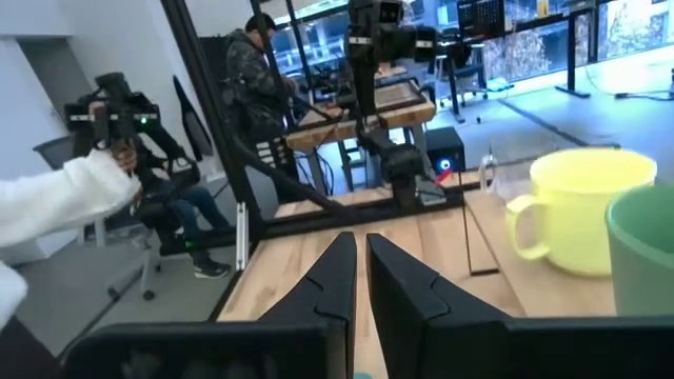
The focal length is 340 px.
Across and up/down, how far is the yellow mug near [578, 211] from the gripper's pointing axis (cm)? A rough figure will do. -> It's 18 cm right and 5 cm down in the gripper's frame.
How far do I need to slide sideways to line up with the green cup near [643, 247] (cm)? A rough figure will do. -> Close to 13 cm right.
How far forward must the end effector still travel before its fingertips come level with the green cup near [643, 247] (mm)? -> The green cup near [643, 247]: 40 mm.
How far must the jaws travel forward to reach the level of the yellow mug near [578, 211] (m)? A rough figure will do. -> 0.15 m in the pointing direction.
